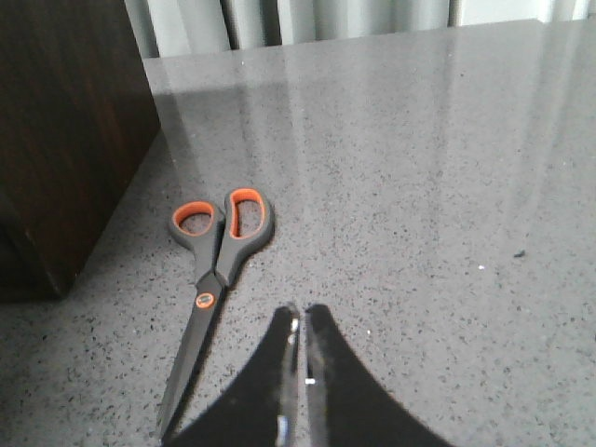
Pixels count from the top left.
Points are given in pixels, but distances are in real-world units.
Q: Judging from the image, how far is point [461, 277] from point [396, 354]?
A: 7.1 centimetres
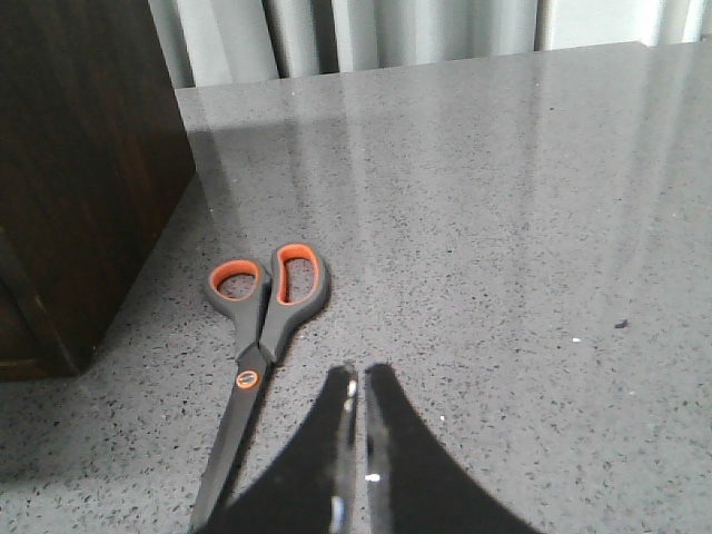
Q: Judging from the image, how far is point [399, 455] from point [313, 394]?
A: 20.0 centimetres
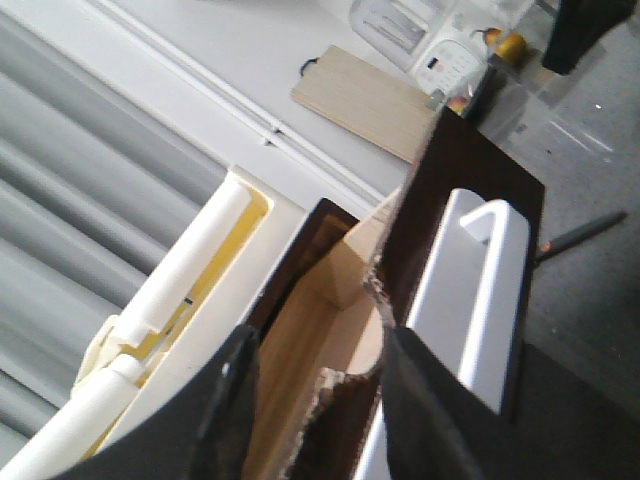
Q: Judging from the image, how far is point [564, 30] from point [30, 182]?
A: 85.8 centimetres
